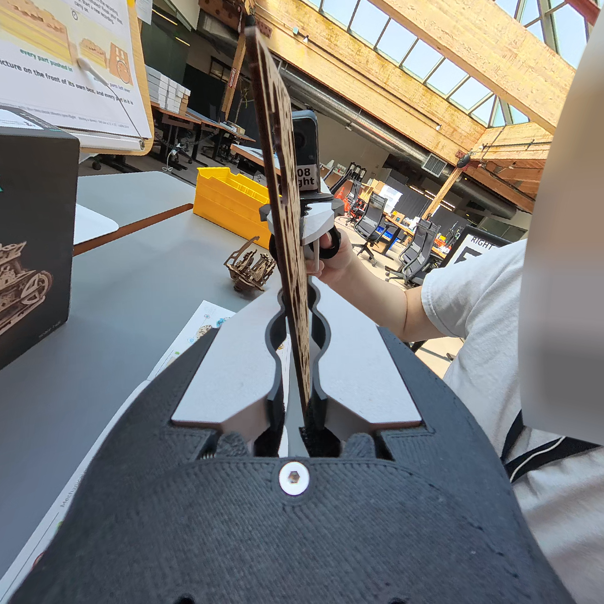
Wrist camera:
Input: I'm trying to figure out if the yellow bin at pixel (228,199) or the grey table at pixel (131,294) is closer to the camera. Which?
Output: The grey table.
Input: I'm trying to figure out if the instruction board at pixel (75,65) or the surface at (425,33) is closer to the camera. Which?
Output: The instruction board at pixel (75,65).
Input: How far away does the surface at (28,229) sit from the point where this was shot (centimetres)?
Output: 16.3 cm.
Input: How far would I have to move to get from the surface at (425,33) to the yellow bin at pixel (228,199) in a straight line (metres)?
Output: 4.545 m.
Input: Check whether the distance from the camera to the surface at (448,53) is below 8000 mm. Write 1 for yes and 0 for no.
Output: 1
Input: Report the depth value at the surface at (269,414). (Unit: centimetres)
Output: 7.2 cm.
